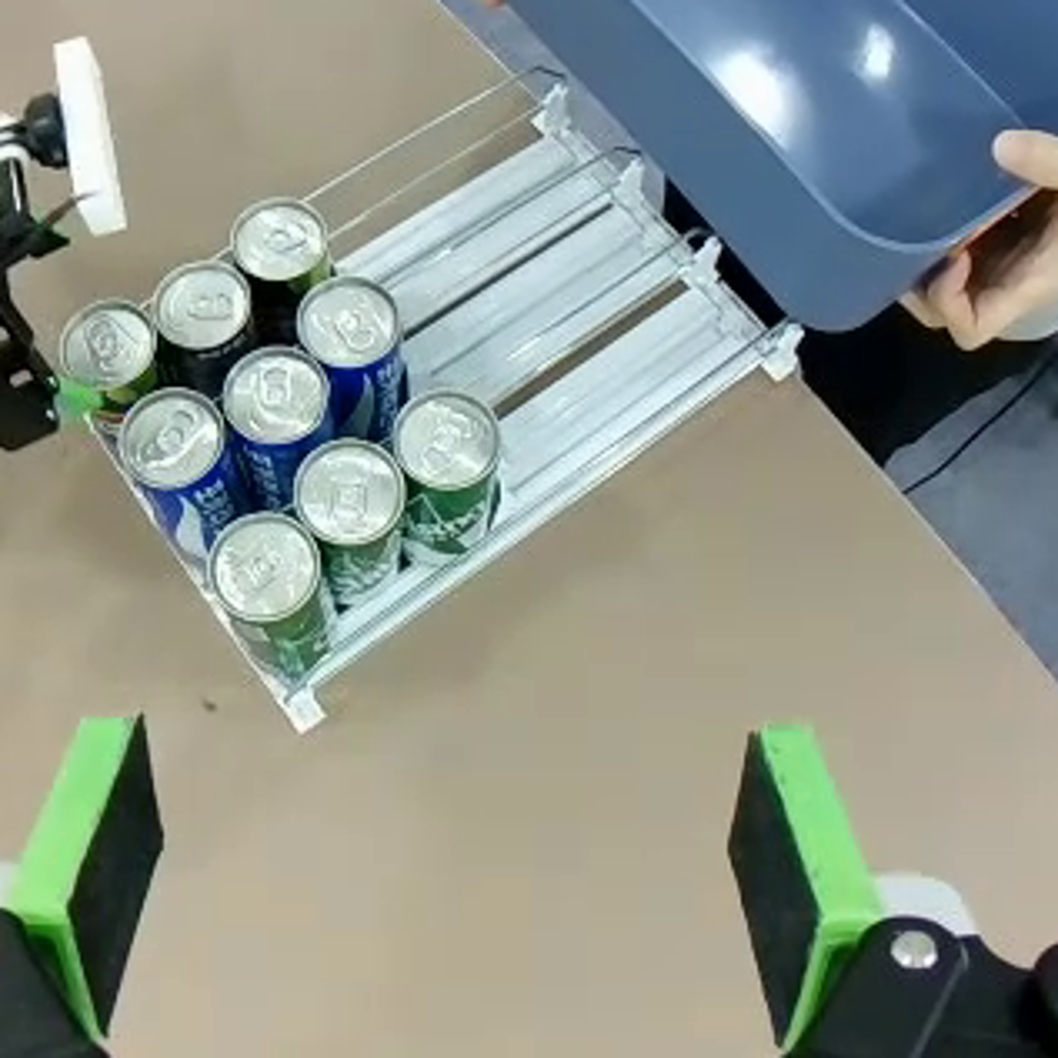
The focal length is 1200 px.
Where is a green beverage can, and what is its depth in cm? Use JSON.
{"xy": [445, 445], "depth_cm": 56.6}
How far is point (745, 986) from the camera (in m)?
0.594
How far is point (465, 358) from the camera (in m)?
0.733
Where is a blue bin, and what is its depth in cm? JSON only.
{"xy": [802, 15], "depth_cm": 57.8}
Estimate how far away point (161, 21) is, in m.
0.847
